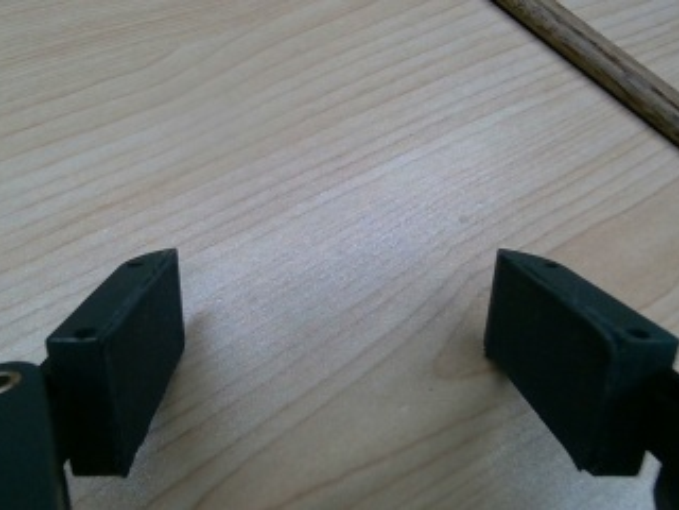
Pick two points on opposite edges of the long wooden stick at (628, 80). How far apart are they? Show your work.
Actual size ≈ 1.2 cm
Edges: (616, 96), (640, 66)
Size in pixels = sqrt((640 - 616)^2 + (96 - 66)^2) = 38 px
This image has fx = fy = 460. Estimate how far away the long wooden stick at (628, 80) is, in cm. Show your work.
Depth = focal length * actual size / size in pixels = 460 * 1.2 / 38 = 14.5 cm
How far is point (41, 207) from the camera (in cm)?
12.5
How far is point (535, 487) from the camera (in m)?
0.092
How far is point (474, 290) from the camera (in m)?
0.114
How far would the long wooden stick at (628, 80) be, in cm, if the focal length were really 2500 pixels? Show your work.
Depth = focal length * actual size / size in pixels = 2500 * 1.2 / 38 = 78.9 cm
